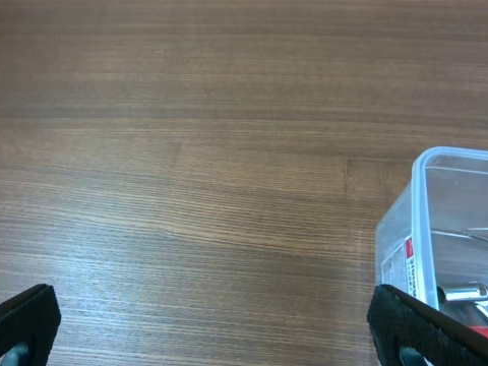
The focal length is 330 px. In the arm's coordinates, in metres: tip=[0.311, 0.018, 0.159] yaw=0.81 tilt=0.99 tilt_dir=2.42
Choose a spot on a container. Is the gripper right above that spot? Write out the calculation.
Container: at (473, 191)
Going straight down, the gripper lands at: (228, 347)
Error right in the picture ≈ 0.169 m
Error up in the picture ≈ 0.091 m
Picture right, in the arm's axes = (cos(yaw), sin(yaw)) = (cos(0.81), sin(0.81)) = (0.689, 0.724)
Picture up, in the arm's axes = (-sin(yaw), cos(yaw)) = (-0.724, 0.689)
Move = error right × picture right + error up × picture up = 0.169 × (0.689, 0.724) + 0.091 × (-0.724, 0.689) = (0.051, 0.185) m
New position = tip + move = (0.311, 0.018) + (0.051, 0.185) = (0.362, 0.203) m
Length of the move = √(0.051² + 0.185²) = 0.192 m
Lined up (within 0.02 m)? 0.192 ≥ 0.02, so no
